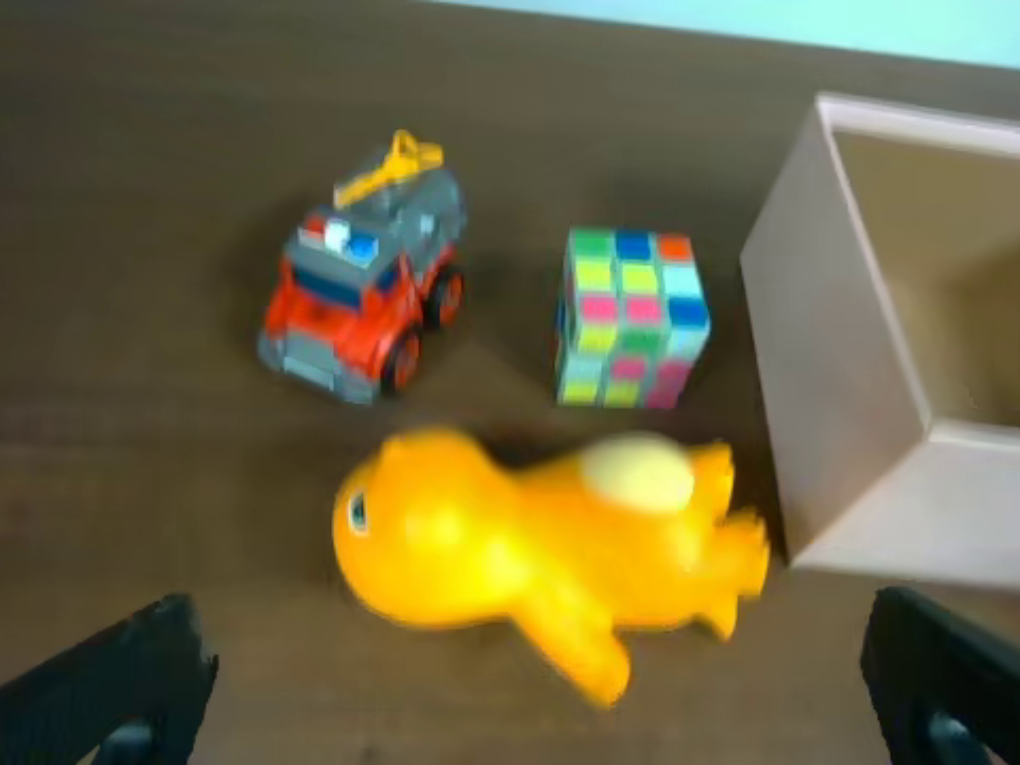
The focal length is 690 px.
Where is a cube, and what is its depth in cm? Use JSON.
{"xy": [634, 321], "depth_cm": 28.0}
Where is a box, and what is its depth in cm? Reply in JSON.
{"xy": [982, 253], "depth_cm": 37.8}
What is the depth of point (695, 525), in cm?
21.7
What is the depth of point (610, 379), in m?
0.308
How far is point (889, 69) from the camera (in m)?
0.565
